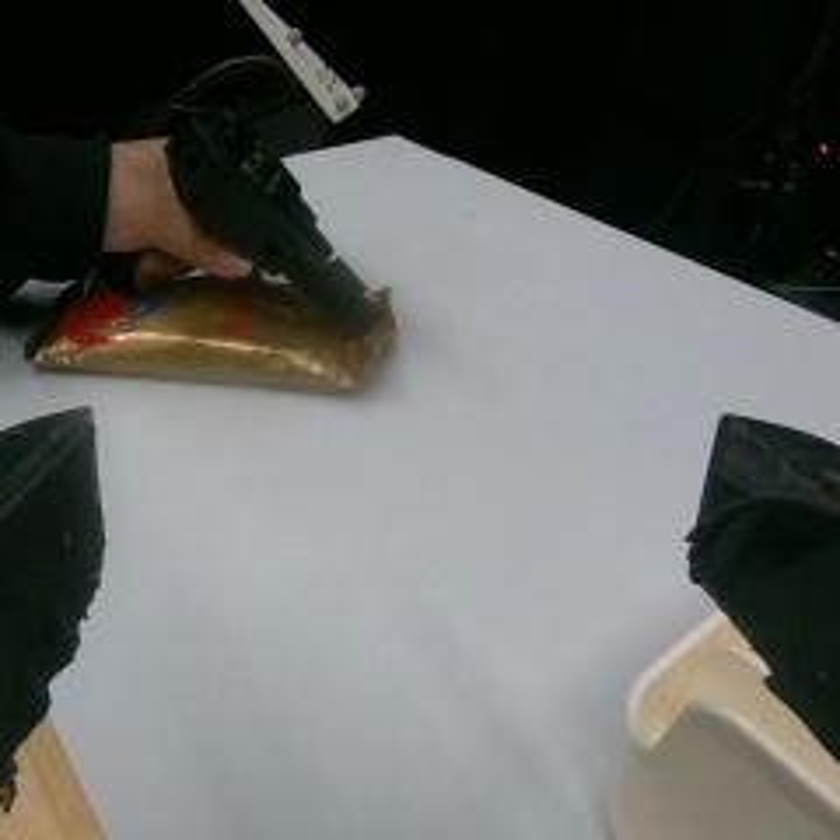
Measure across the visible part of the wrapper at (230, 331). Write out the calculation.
Physical span ~ 18.6 cm
Endpoints: (48, 320), (394, 342)
Apparent span = sqrt((394 - 48)**2 + (342 - 320)**2) = 347 px
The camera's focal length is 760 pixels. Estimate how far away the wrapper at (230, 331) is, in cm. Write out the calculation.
Distance from the camera = focal length * physical span / apparent span = 760 * 18.6 / 347 = 40.7 cm
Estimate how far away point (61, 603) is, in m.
0.083
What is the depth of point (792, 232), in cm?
179.5
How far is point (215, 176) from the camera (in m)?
0.354
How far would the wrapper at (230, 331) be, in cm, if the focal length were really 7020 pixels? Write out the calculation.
Distance from the camera = focal length * physical span / apparent span = 7020 * 18.6 / 347 = 376.3 cm
